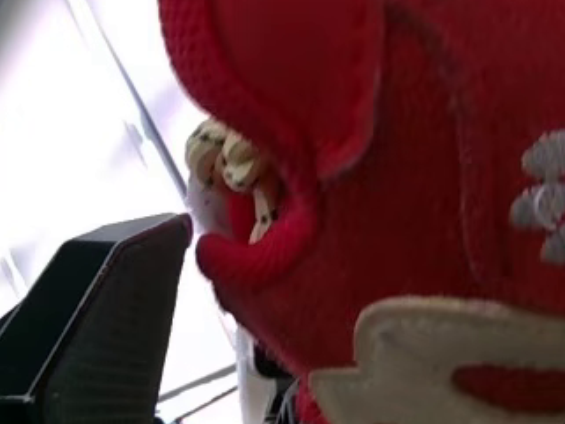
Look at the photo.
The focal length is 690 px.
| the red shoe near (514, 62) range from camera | 0.054 m |
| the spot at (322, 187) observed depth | 0.063 m |
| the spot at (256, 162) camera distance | 0.077 m |
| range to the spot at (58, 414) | 0.068 m |
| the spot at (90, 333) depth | 0.074 m |
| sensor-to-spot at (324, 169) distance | 0.063 m |
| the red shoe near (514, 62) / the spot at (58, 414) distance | 0.052 m |
